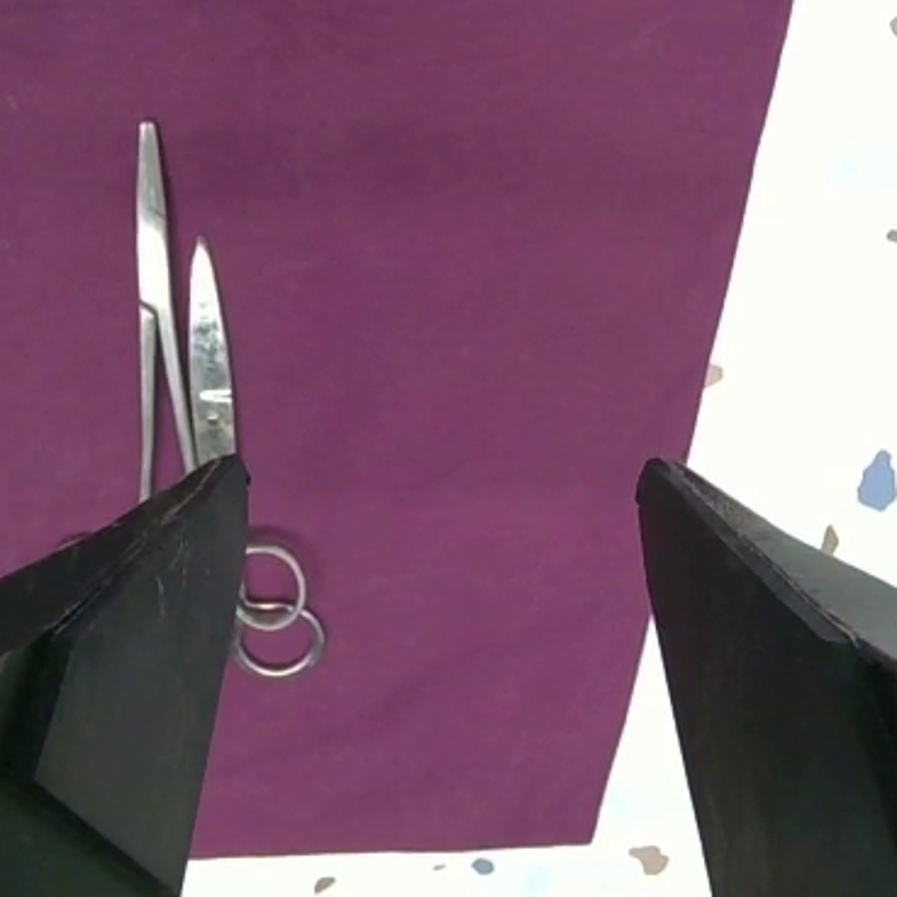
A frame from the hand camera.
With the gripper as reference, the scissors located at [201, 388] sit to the left.
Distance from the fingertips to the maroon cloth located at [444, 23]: 4.4in.
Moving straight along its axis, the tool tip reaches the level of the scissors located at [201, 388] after 2.7in.
